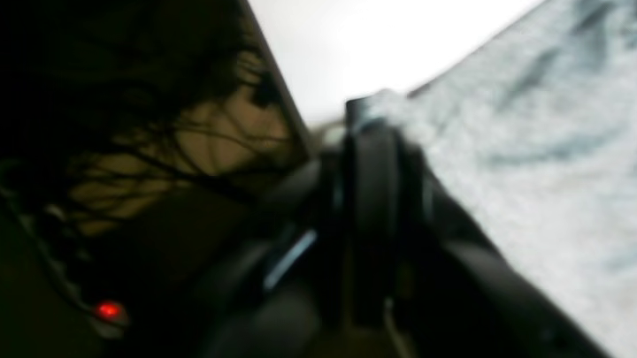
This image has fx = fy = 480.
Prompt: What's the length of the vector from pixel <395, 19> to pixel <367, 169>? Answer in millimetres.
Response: 142 millimetres

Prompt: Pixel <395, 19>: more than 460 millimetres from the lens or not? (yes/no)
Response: no

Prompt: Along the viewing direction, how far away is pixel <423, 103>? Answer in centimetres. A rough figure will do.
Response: The depth is 23 centimetres.

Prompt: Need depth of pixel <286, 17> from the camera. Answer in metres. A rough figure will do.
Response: I'd say 0.20 metres.

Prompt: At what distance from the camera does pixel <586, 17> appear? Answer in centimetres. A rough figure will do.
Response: Pixel <586, 17> sits about 28 centimetres away.

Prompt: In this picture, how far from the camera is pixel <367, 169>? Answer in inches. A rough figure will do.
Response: It's about 4 inches away.

